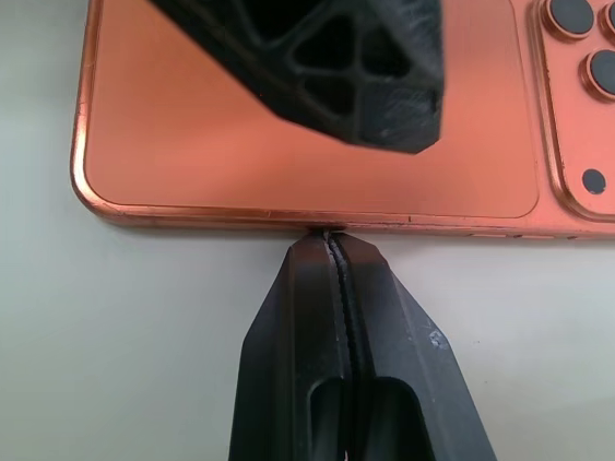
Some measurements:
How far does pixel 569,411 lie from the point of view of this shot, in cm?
10.9

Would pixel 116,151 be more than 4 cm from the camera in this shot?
yes

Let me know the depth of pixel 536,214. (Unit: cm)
10.7

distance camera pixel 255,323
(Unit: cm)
6.9

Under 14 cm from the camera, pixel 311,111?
yes

